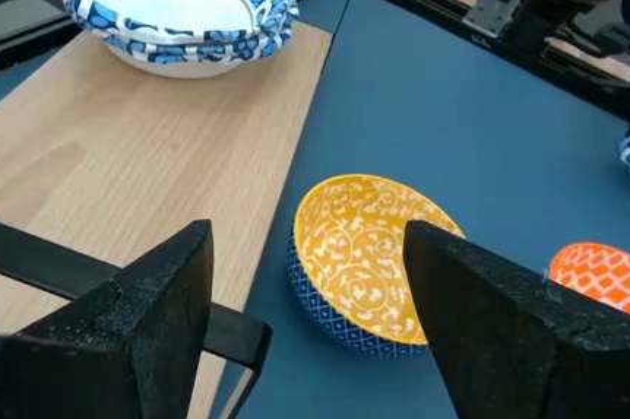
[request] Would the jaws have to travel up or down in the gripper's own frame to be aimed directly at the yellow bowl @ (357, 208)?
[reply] Down
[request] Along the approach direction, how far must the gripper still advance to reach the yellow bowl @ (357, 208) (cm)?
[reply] Approx. 21.2 cm
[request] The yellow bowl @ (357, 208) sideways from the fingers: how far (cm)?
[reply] Right 5.5 cm
